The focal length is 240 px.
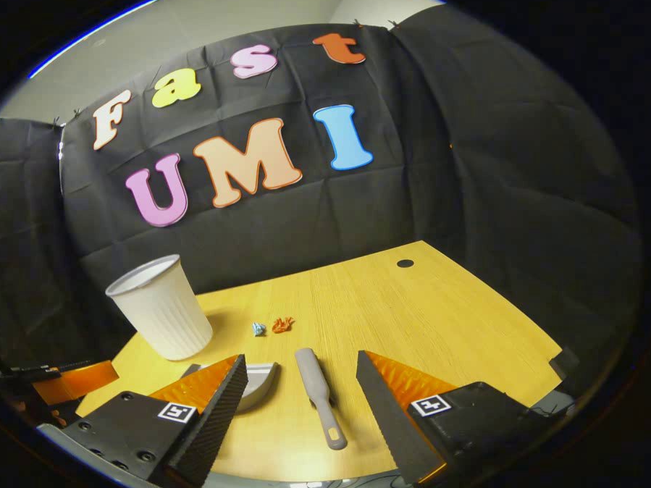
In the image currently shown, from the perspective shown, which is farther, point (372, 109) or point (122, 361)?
point (372, 109)

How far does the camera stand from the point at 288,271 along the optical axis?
100.8cm

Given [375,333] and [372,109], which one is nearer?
[375,333]

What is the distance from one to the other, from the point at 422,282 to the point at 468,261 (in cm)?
59.0

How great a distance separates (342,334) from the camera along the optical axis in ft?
1.624

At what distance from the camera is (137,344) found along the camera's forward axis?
0.527 m

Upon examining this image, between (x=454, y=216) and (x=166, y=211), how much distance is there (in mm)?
1350

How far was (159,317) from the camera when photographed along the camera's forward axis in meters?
0.429

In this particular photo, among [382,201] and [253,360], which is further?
[382,201]

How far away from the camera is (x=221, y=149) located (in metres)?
0.820

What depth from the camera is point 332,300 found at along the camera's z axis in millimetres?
654

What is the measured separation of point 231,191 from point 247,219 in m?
0.149

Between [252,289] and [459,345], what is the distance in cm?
71.8

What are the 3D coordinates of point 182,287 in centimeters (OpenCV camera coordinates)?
(-36.7, 12.6, 50.6)

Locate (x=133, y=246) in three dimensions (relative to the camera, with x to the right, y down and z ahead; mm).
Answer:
(-920, -2, 842)

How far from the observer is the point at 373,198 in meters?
0.955

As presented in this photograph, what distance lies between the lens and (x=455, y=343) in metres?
0.379

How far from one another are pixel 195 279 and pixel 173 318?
546 mm

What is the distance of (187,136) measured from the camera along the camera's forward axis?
777 mm

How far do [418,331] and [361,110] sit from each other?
3.141 feet

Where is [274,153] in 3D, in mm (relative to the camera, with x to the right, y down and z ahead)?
(-197, -417, 861)
